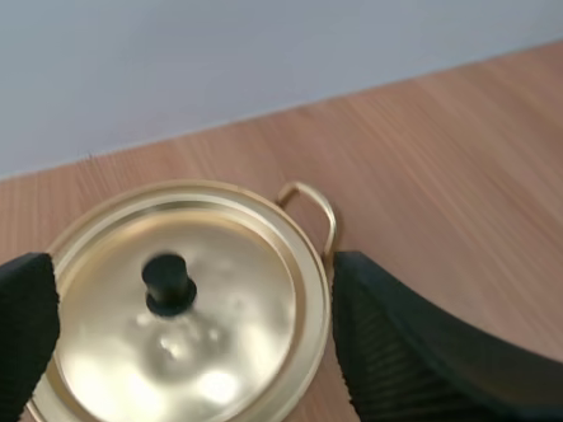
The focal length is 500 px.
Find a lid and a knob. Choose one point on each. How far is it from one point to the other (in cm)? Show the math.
Lid: at (214, 355), depth ≈ 24.5 cm
Knob: at (168, 281), depth ≈ 24.8 cm
Gap in the image plane ≈ 4.3 cm
Depth gap = 24.8 - 24.5 = 0.3 cm
Total distance = sqrt(gap in the image plane^2 + depth gap^2) = sqrt(4.3^2 + 0.3^2) = 4.3 cm
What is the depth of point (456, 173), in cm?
42.5
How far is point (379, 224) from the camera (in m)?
0.39
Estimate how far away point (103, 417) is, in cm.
22.7
